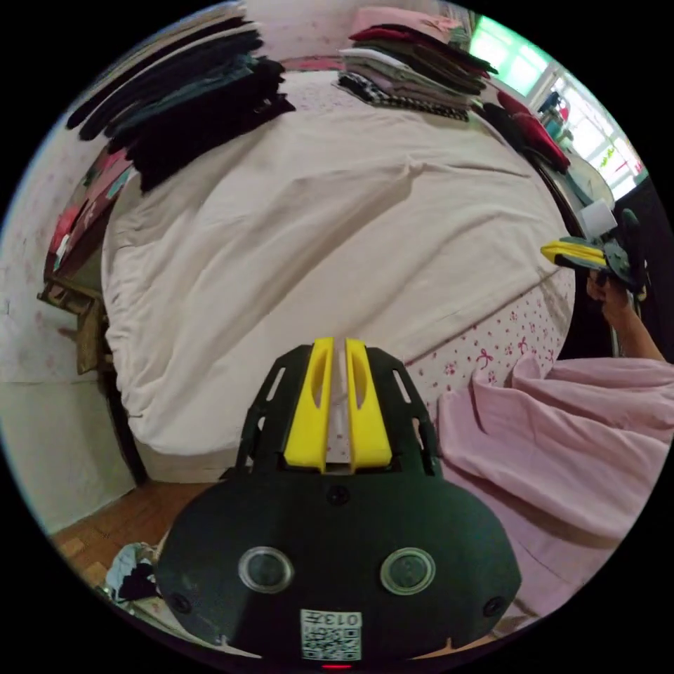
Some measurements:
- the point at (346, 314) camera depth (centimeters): 22.3
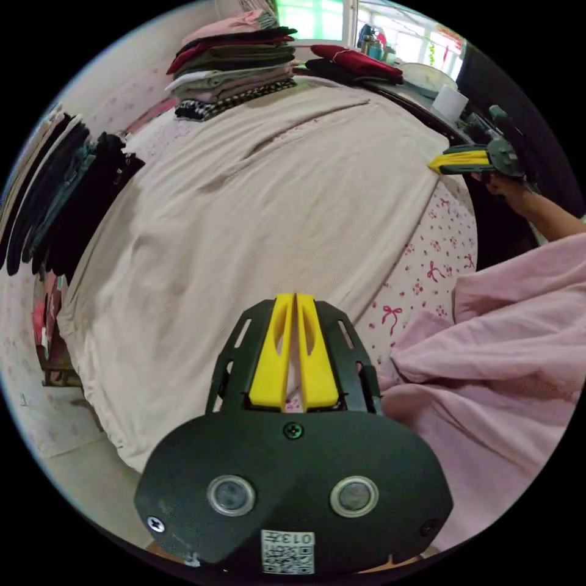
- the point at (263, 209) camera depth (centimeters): 22.1
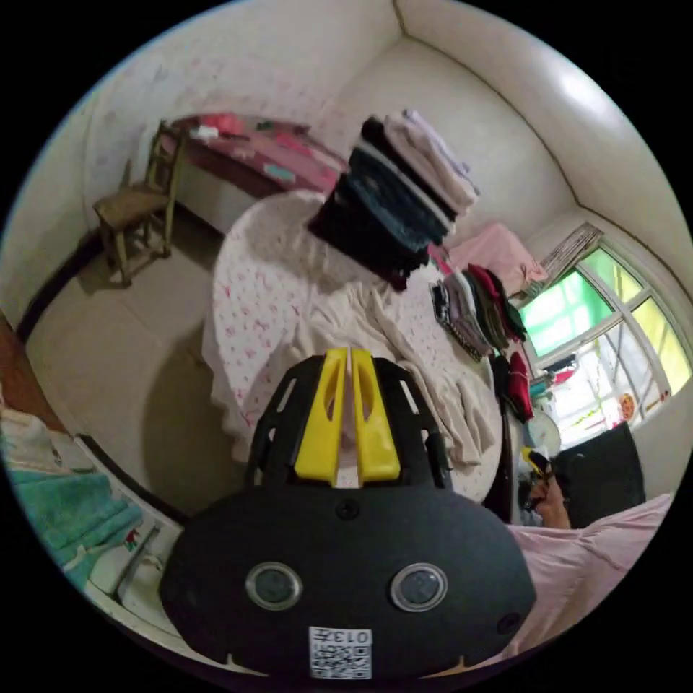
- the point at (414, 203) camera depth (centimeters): 46.7
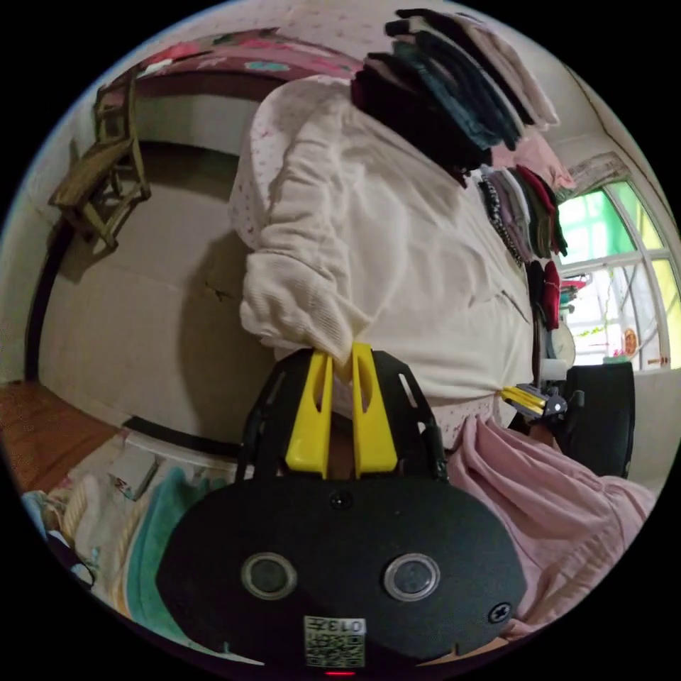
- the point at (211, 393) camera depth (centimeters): 87.7
